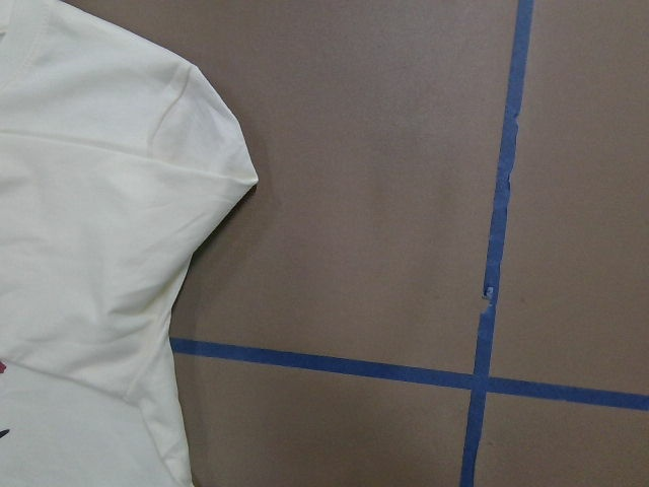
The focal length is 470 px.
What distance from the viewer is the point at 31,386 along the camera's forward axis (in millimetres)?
310

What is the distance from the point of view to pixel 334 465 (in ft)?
1.008

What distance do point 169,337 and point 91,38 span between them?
210 mm

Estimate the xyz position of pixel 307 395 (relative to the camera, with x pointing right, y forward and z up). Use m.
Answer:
(-0.012, 0.309, -0.101)

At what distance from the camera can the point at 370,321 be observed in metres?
0.308

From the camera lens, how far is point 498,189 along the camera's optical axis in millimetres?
306

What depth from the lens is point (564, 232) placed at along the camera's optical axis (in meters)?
0.304

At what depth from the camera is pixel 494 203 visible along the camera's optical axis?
0.306 m

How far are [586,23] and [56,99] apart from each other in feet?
1.171

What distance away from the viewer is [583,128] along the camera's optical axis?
30.4cm

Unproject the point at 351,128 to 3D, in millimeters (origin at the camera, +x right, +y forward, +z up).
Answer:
(17, 311, 75)

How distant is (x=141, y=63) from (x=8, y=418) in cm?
25.3

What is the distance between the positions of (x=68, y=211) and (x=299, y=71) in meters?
0.181

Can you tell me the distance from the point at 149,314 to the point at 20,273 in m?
0.093

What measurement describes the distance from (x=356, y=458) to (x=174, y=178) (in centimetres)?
21.8

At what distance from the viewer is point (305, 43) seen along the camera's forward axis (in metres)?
0.313

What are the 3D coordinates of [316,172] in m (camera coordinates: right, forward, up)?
(-0.006, 0.312, 0.046)

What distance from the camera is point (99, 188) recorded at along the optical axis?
31.3 centimetres
